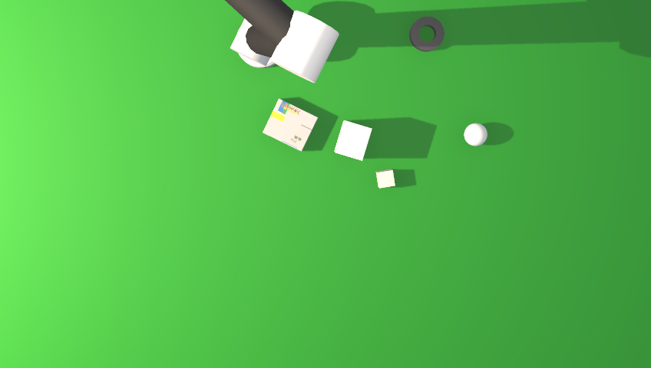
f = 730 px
(1) Of the block seen at (385, 179) and the spot at (255, 39), which sits deeper in the scene?
A: the spot at (255, 39) B: the block seen at (385, 179)
Solution: B: the block seen at (385, 179)
(2) Not the pixel distance, the real one: how far is the box seen at (290, 125) from the ball seen at (475, 134)?
A: 1.23 m B: 0.34 m C: 0.81 m D: 0.53 m
Solution: B: 0.34 m
(3) How much distance separates the camera from the spot at (355, 141)?
A: 0.41 m B: 0.73 m C: 0.23 m D: 1.31 m
Solution: D: 1.31 m
(4) distance camera the box seen at (290, 125)
A: 10.49 m B: 2.68 m C: 1.36 m D: 5.31 m
Solution: C: 1.36 m
(5) Can you measure the spot at (480, 202) to the block seen at (385, 179)?
A: 0.19 m B: 0.34 m
Solution: A: 0.19 m
(6) Estimate the distance from the camera to the spot at (315, 279).
A: 2.29 m B: 1.41 m
Solution: B: 1.41 m
(7) Estimate the distance from the camera to the spot at (480, 202).
A: 1.41 m B: 0.79 m
Solution: A: 1.41 m
